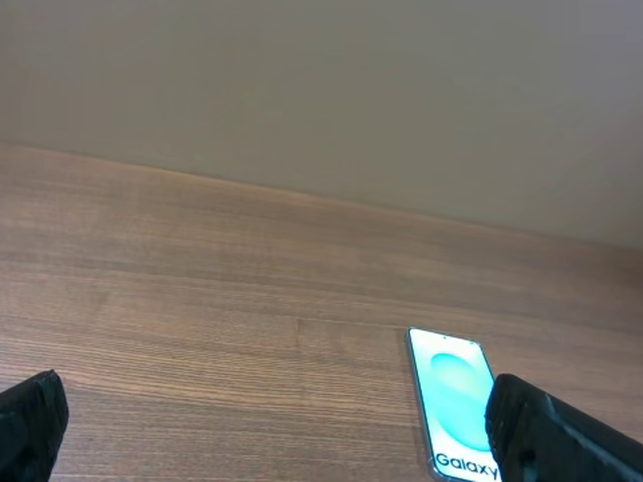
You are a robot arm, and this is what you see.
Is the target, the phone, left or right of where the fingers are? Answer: Right.
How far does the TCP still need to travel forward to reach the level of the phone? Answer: 200 mm.
